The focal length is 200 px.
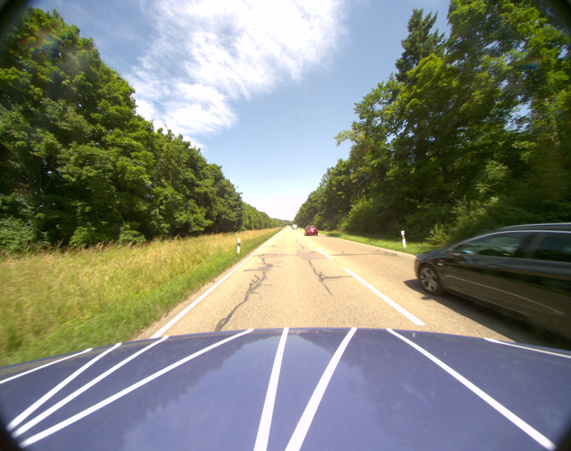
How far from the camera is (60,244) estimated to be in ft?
59.4

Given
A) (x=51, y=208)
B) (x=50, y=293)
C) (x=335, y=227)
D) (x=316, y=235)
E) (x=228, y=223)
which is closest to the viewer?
(x=50, y=293)

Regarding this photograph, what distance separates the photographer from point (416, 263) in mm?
8760

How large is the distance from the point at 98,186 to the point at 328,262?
15.8 meters

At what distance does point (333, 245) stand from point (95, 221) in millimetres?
19412

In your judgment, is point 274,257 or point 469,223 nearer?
point 274,257

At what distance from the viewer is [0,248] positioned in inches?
514

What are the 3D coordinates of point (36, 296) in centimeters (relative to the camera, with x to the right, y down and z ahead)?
(-426, 116, 342)

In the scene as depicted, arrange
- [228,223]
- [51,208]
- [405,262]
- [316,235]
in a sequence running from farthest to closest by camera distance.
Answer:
[228,223] > [316,235] > [51,208] > [405,262]

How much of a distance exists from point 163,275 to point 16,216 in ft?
65.7

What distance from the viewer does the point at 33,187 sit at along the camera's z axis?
48.7 feet

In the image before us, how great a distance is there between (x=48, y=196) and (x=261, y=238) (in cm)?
1904

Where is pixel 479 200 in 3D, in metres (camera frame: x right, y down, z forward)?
(11.57, -1.66, 12.06)

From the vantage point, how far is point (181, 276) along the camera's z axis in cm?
691

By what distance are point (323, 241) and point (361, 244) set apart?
565 cm

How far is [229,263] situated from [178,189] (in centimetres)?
1815

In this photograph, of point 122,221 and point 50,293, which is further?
point 122,221

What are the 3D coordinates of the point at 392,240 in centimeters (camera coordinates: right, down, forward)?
(1000, 118, 1891)

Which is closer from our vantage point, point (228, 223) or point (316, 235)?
point (316, 235)

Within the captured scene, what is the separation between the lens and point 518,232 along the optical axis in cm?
883

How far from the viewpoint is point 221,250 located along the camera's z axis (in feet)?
42.4

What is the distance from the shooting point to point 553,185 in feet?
28.6

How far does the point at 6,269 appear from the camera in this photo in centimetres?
729
